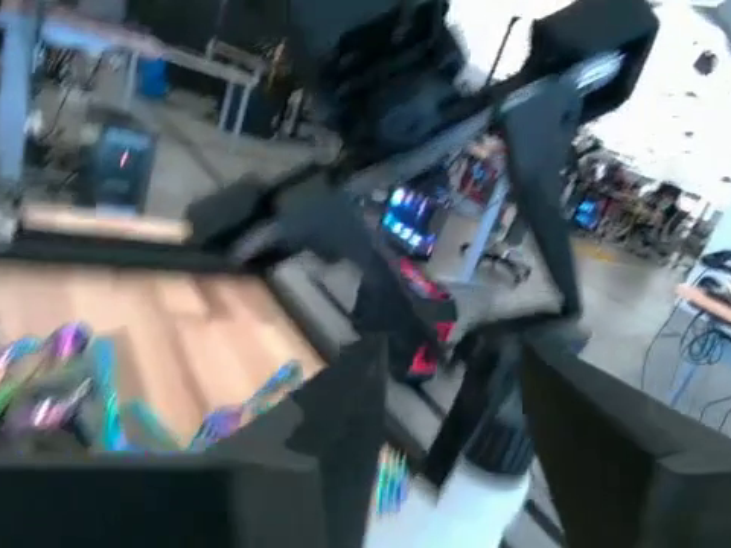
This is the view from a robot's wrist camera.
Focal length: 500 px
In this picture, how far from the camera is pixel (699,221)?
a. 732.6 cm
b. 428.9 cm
b

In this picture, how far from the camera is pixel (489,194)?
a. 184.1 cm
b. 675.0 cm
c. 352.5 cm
c

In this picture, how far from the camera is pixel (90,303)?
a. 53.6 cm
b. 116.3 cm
a

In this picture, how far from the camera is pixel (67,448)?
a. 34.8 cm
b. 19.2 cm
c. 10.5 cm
a

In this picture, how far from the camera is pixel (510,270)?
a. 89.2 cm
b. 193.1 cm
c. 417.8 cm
c

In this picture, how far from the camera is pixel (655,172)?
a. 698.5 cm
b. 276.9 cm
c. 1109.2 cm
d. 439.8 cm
d

